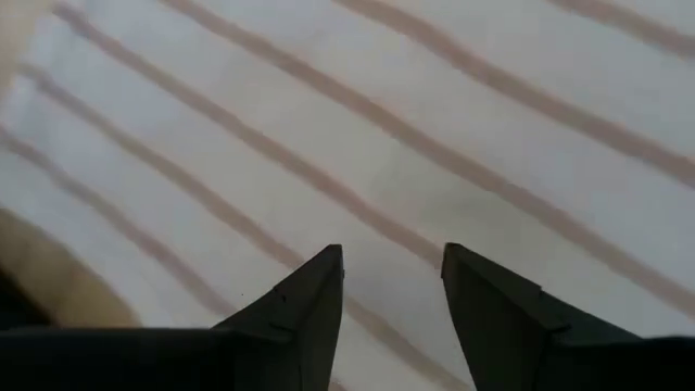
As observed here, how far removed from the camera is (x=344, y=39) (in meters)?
0.14

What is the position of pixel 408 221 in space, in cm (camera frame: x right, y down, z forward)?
(2.2, 0.8, 13.3)

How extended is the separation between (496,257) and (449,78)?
0.07 meters

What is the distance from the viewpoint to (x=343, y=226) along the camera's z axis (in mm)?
139

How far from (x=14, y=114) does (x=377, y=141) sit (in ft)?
0.63

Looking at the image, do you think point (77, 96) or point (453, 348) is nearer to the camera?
point (453, 348)

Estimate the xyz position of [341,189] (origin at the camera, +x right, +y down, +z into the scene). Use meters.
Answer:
(-0.004, -0.004, 0.140)

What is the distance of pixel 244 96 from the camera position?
5.91 inches

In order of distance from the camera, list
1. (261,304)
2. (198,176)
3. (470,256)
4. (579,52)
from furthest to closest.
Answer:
1. (198,176)
2. (579,52)
3. (470,256)
4. (261,304)

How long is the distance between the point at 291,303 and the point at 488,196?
87 millimetres

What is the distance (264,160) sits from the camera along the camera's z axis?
0.485 feet

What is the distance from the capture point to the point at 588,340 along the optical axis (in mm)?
50

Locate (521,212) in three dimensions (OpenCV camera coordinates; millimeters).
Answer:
(60, 5, 123)

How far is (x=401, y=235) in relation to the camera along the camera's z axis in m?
0.13

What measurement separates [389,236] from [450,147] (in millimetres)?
40

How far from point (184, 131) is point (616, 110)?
169mm

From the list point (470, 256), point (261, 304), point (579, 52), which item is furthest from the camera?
point (579, 52)

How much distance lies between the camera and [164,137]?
0.525ft

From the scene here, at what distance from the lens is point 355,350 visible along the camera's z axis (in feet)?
0.45

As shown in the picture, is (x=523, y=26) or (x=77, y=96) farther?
(x=77, y=96)

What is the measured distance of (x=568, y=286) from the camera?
0.394 ft

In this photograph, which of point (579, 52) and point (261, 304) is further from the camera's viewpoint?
point (579, 52)

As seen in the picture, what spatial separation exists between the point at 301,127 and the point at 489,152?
0.240ft
